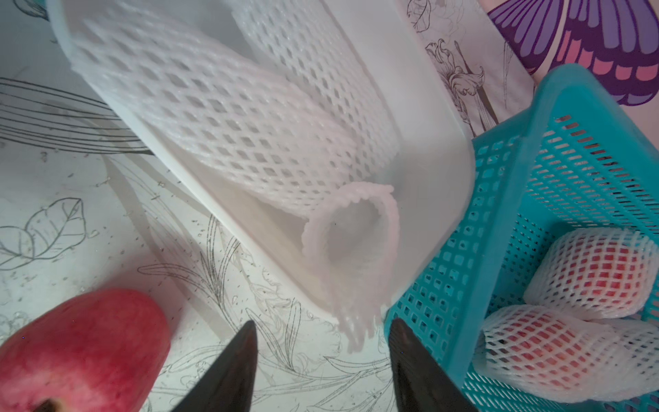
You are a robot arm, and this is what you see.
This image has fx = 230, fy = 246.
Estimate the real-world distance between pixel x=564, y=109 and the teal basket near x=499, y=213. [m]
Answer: 0.104 m
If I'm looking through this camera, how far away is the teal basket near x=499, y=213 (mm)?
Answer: Somewhere near 132 mm.
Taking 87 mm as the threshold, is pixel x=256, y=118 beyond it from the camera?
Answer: yes
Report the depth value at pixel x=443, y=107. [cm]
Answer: Looks like 17.4 cm.
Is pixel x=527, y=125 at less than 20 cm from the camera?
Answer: yes
